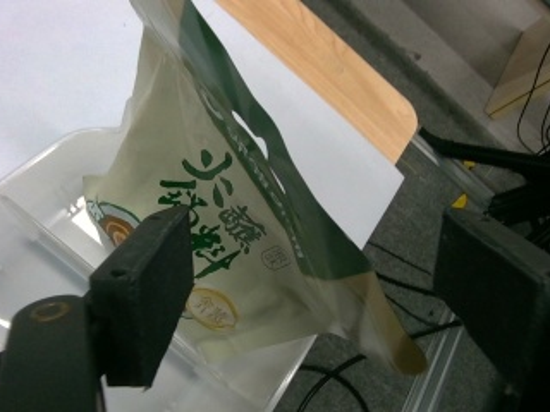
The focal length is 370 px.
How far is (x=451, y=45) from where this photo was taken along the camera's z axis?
1360 mm

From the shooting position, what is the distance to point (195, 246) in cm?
16.4

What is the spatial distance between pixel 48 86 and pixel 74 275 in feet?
0.393

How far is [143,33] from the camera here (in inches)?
5.06

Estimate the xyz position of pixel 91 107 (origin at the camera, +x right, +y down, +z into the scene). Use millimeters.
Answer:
(-117, -63, 239)

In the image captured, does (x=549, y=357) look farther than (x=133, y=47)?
No

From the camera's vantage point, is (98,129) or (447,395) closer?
(98,129)

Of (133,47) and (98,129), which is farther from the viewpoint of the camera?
(133,47)

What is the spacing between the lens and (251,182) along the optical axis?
12.7 cm

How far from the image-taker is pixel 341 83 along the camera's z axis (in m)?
0.344

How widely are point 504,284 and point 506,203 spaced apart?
1.249 meters

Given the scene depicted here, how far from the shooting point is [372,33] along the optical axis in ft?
4.060

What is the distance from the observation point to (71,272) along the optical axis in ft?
0.688

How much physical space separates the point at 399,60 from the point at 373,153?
3.579 ft

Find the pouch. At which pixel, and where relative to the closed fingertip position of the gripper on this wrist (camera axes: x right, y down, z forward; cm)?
(236,213), offset (-2.5, -0.3, 3.0)

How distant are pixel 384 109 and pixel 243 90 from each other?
29.8 centimetres

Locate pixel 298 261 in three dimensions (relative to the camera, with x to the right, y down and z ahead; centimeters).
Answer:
(0.8, 1.9, 12.6)

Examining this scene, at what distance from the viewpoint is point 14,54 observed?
0.764ft
